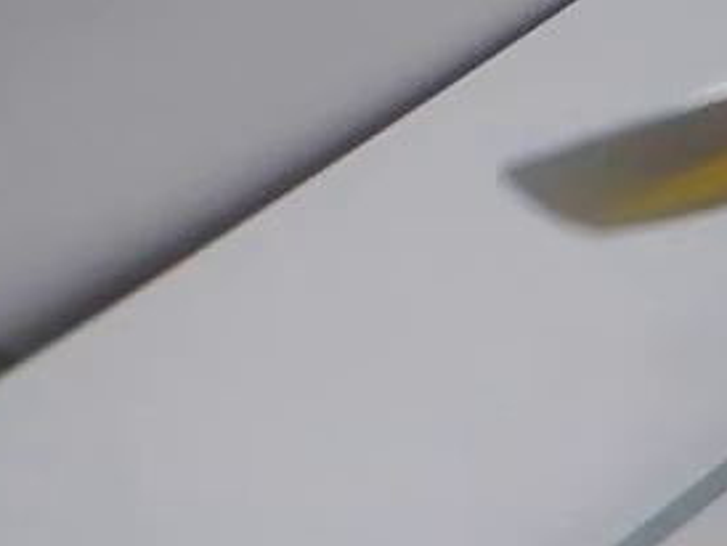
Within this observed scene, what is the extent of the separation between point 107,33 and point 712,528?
0.243m

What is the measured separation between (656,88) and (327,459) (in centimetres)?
18.0

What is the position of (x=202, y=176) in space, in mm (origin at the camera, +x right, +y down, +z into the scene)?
(-58, -35, 486)

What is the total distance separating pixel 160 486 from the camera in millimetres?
455

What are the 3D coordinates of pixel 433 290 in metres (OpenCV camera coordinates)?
(0.025, 0.006, 0.460)

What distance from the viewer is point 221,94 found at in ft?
1.520

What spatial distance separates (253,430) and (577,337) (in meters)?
0.116

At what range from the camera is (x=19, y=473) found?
0.474 meters

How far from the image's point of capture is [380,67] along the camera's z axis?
492 millimetres

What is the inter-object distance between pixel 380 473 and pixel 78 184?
14.3 centimetres

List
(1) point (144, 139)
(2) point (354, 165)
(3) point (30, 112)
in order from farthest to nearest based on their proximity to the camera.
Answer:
(2) point (354, 165), (1) point (144, 139), (3) point (30, 112)

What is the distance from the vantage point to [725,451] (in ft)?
1.310

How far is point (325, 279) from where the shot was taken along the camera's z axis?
18.62 inches

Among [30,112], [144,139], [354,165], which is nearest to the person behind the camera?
[30,112]

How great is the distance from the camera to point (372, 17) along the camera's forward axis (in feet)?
1.553

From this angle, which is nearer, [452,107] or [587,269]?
[587,269]

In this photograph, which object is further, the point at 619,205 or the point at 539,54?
the point at 539,54

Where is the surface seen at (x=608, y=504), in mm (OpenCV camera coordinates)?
(77, 73, 403)

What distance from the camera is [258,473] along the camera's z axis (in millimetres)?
447

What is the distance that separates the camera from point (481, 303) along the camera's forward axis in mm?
453

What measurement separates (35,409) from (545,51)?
0.756ft

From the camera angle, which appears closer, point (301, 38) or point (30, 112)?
point (30, 112)

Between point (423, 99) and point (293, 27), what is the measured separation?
0.249ft
